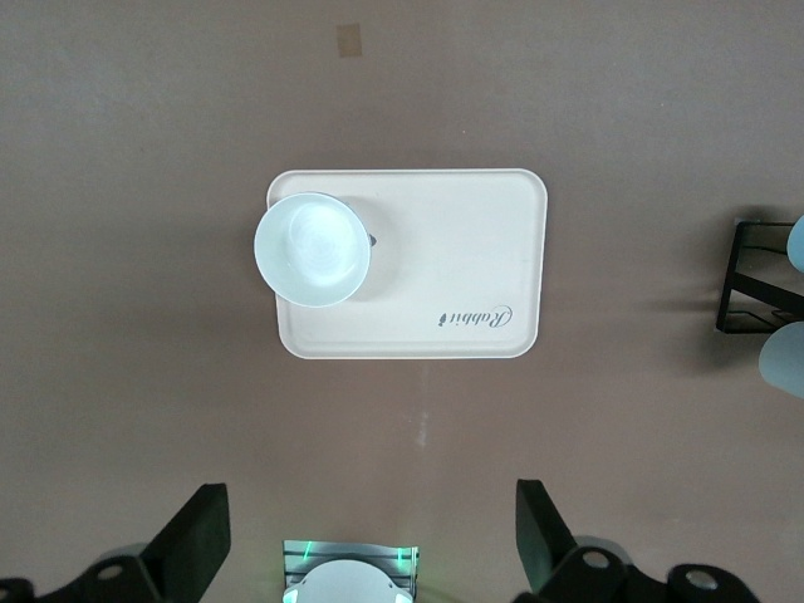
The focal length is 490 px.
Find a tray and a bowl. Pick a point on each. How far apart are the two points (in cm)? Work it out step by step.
Tray: at (478, 251), depth: about 55.6 cm
Bowl: at (315, 246), depth: about 53.9 cm
Gap across the image: about 18.2 cm
Depth gap = 55.6 - 53.9 = 1.7 cm
Straight-line distance = sqrt(gap across the image^2 + depth gap^2) = sqrt(18.2^2 + 1.7^2) = 18.3 cm
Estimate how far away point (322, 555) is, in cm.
69.3
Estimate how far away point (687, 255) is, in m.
0.56
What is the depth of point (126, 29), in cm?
49.3
